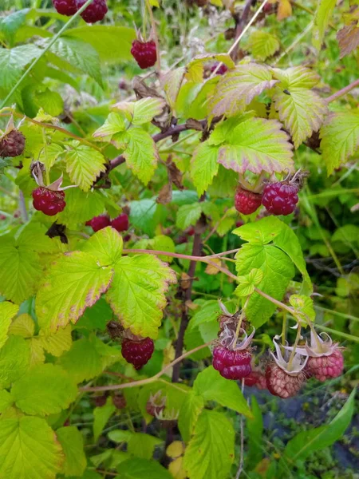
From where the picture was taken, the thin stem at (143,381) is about 14.0 inches away.
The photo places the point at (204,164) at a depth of 12.8 inches.
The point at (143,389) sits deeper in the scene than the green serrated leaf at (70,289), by 4.1 inches.
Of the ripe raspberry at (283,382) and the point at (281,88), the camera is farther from the point at (281,88).
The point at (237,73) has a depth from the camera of 12.8 inches.
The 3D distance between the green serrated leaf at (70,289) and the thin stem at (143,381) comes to 3.4 inches.
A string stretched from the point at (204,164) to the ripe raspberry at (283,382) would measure 4.4 inches.
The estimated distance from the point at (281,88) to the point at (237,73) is 0.9 inches.
